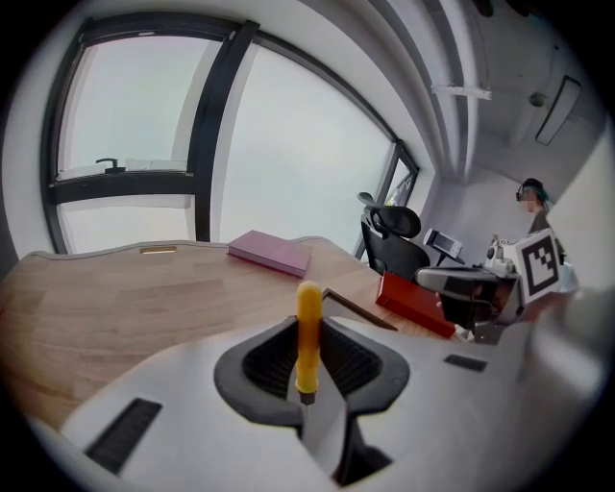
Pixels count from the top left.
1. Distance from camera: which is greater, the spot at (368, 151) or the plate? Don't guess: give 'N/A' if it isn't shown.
N/A
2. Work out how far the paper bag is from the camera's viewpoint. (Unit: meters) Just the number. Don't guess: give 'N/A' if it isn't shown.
N/A
